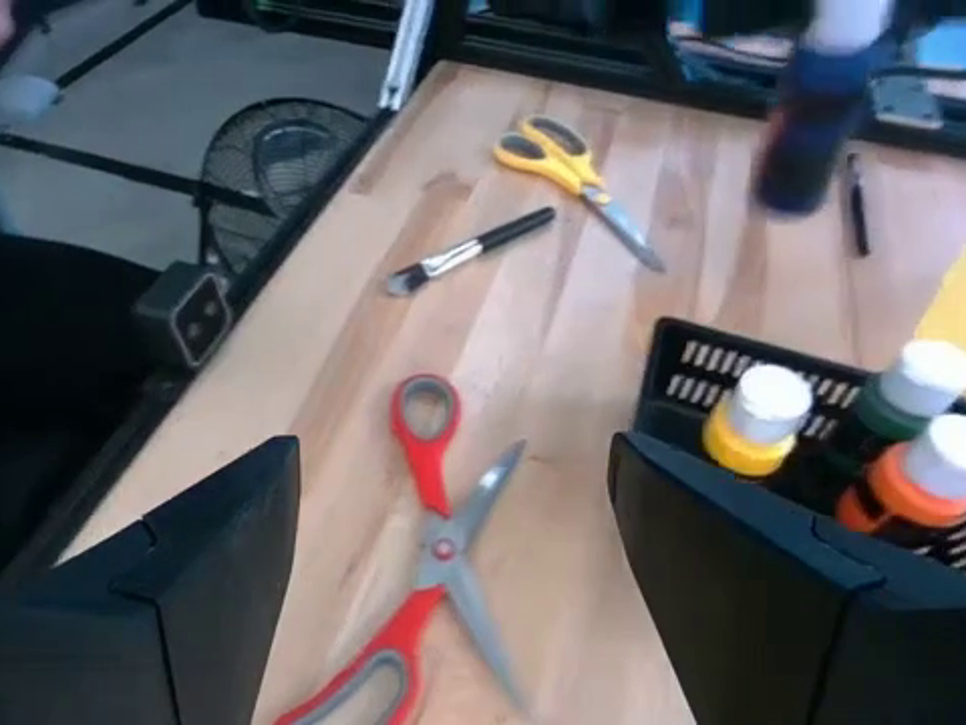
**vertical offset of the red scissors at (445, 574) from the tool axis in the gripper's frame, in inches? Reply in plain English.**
The TCP, moving up or down in the gripper's frame to center on the red scissors at (445, 574), needs to go 6 in down.

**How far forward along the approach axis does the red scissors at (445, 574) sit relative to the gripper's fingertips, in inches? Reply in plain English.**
Counting only the direction the gripper points, the red scissors at (445, 574) is ahead of the jaw tips by 6 in.

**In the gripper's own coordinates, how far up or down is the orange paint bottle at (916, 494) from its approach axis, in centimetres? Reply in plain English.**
The gripper's vertical error to the orange paint bottle at (916, 494), expressed in its own frame, is 8 cm down.

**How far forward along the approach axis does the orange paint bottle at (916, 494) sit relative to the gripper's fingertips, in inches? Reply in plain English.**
Counting only the direction the gripper points, the orange paint bottle at (916, 494) is ahead of the jaw tips by 5 in.

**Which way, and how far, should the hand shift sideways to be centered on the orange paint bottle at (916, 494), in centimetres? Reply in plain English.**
Taken left-right from the claw, the orange paint bottle at (916, 494) is located 19 cm to the right.

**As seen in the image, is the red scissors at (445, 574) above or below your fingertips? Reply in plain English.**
The red scissors at (445, 574) appears below the fingertips in the image.

